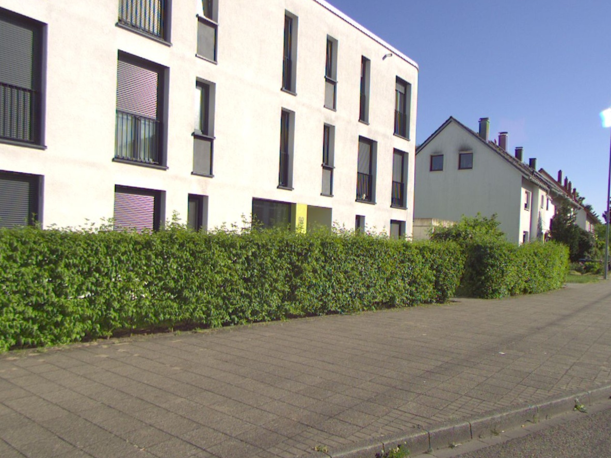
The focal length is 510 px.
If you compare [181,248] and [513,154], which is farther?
[513,154]

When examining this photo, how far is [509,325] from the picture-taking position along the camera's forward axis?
30.8ft

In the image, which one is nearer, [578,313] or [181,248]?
[181,248]

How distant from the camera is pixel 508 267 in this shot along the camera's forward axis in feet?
49.6

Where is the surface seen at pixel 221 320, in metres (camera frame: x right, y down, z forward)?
(-1.34, 1.40, 8.02)

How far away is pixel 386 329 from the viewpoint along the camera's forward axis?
26.7 ft

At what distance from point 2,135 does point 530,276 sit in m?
15.4

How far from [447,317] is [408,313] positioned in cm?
71

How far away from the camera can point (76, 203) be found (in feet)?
33.6

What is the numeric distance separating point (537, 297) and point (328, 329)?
362 inches

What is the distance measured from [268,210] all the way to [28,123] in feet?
28.2

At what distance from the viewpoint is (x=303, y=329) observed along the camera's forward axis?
775 centimetres

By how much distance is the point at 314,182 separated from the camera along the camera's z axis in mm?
16878

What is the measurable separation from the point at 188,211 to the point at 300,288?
181 inches

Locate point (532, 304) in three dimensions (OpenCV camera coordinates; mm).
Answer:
(5595, 1799, 13143)

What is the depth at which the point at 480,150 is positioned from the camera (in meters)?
37.8

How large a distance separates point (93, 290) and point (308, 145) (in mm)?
10911

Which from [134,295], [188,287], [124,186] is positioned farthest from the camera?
[124,186]

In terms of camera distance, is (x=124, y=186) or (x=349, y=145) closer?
(x=124, y=186)

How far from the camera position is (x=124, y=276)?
6780mm

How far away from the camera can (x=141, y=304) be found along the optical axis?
7062 mm

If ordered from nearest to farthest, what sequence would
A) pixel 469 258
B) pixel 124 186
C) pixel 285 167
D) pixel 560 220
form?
1. pixel 124 186
2. pixel 469 258
3. pixel 285 167
4. pixel 560 220

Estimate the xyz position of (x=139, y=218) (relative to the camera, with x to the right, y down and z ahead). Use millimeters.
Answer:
(-3878, -232, 11688)
